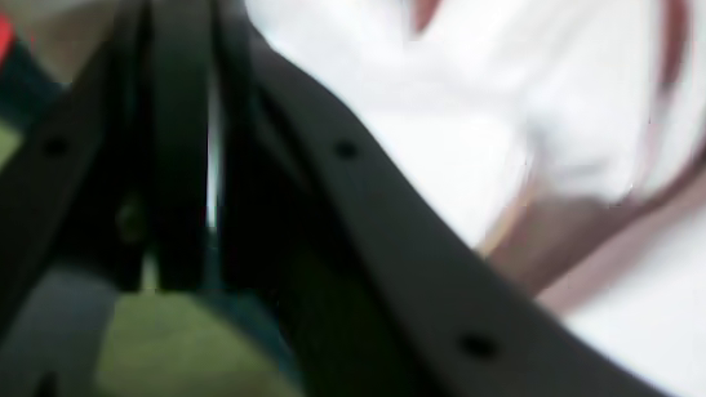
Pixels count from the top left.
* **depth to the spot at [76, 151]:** 3.1 inches.
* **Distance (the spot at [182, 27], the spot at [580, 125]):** 3.6 inches.
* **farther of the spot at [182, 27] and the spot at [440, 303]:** The spot at [182, 27].
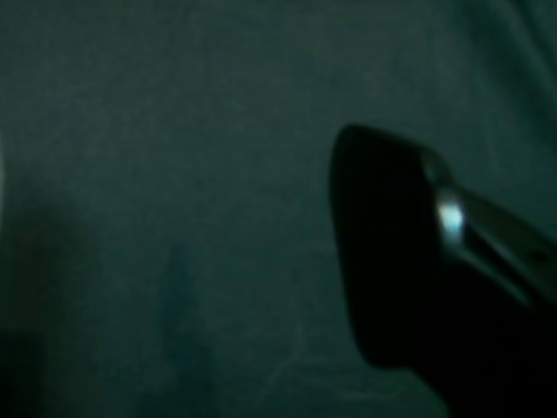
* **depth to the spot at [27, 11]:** 7.4 inches.
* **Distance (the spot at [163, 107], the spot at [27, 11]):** 2.4 inches.
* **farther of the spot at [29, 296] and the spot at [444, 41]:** The spot at [444, 41].
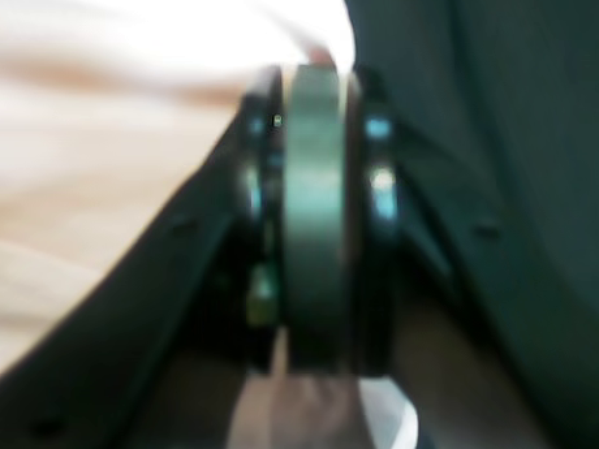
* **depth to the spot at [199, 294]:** 3.0 inches.
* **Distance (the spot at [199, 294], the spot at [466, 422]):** 1.2 inches.
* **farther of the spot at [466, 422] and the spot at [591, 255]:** The spot at [591, 255].
